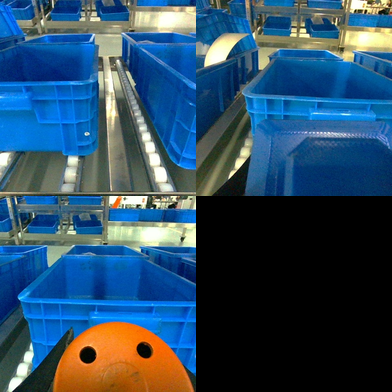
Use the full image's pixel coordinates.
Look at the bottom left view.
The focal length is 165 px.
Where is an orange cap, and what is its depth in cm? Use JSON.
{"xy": [121, 359], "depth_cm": 6.4}
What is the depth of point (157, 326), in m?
0.235
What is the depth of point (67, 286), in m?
0.657
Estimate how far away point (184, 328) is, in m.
0.249
